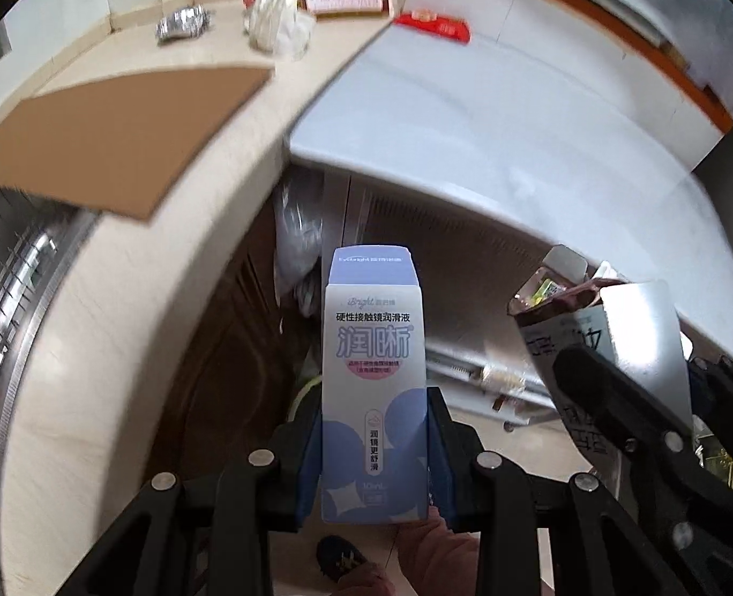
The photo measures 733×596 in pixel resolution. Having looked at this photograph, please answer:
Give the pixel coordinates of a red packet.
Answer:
(433, 24)

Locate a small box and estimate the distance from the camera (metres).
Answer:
(374, 380), 0.099 metres

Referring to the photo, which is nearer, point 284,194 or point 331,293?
point 331,293

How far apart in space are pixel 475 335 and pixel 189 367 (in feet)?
1.06

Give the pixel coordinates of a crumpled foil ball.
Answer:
(182,24)

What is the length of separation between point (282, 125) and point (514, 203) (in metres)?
0.15

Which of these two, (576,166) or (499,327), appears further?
(499,327)

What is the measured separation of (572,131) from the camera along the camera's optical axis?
259 mm

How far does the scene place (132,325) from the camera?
11.8 centimetres

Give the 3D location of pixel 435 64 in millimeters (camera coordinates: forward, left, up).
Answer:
(265, -68, 235)

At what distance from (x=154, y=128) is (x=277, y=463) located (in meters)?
0.21

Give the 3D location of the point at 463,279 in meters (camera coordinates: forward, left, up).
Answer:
(0.300, -0.091, 0.018)

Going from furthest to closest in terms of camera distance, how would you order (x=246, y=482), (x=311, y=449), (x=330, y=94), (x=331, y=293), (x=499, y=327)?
(x=499, y=327), (x=330, y=94), (x=331, y=293), (x=311, y=449), (x=246, y=482)

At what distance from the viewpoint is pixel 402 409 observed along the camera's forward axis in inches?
3.76

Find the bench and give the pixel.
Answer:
[120, 294]

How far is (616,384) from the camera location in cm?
7.1

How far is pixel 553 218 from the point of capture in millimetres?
189

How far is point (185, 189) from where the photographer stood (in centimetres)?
15.1

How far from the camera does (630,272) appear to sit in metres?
0.19

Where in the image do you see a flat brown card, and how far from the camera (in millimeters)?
(120, 133), 160 millimeters

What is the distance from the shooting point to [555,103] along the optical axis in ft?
0.93

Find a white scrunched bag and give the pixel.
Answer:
[278,15]

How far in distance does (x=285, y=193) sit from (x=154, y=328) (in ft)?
0.51
